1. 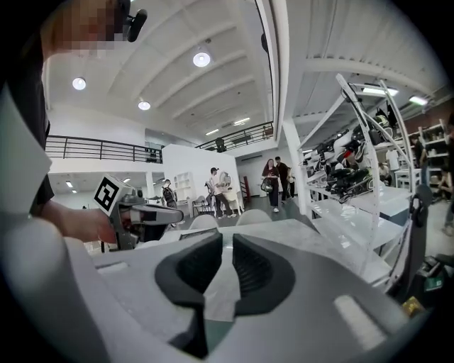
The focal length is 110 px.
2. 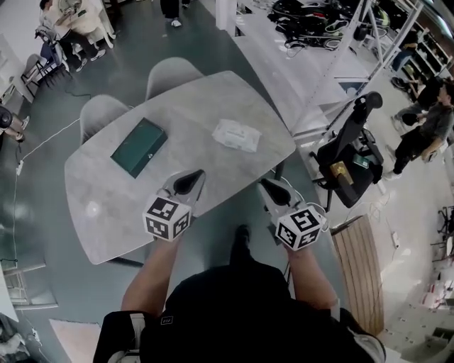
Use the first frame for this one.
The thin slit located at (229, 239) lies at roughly 66 cm from the camera.
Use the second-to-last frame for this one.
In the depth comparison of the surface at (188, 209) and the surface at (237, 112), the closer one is the surface at (188, 209).
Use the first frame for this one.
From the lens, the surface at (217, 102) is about 590 cm away.
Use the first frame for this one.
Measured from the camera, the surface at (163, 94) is 440 cm away.
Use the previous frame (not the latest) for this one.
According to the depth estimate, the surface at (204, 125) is 808 cm from the camera.
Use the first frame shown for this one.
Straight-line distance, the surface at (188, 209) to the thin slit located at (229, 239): 422 cm.
